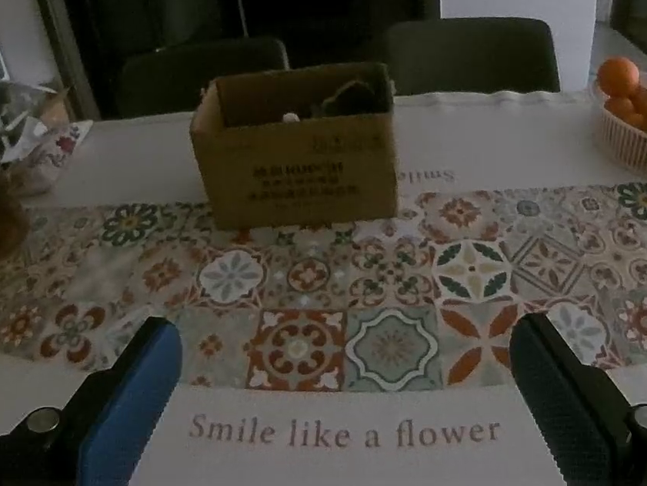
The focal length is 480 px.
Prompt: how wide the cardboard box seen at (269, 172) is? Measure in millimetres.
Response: Approximately 230 mm.

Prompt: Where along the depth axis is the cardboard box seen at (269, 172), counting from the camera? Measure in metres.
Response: Approximately 0.553 m.

